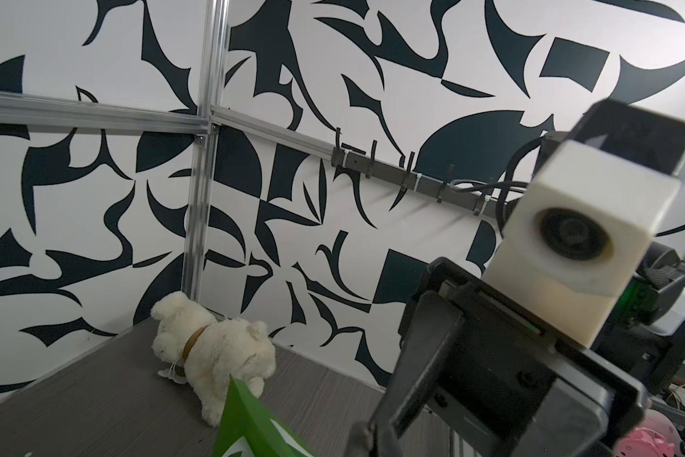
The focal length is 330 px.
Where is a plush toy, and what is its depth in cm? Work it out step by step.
Position in the image: (226, 349)
Opposite edges: (162, 298), (259, 396)
Size in the image = √((259 - 162)² + (396 - 298)²) = 138 px
Actual size ≈ 24.8 cm
Depth = focal length × actual size / size in the image = 330 × 24.8 / 138 = 59.3 cm
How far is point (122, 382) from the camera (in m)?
0.587
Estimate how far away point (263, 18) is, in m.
0.678
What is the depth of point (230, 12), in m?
0.690
